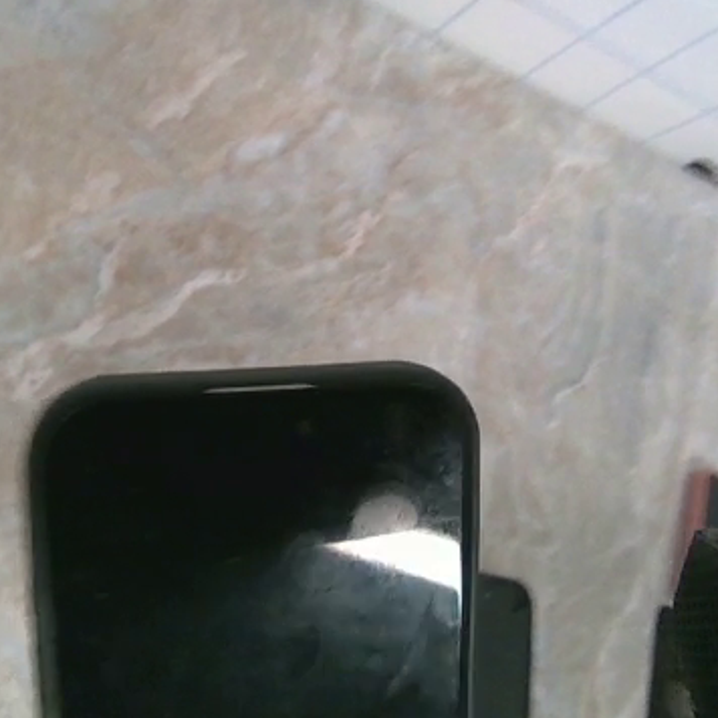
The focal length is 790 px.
Question: gripper axis vs the black phone case seen at x=37, y=485: inside 2 centimeters? (Y/N)
Answer: N.

Question: how far ahead of the gripper tips is the black phone case seen at x=37, y=485 along its axis
Answer: 2.4 centimeters.

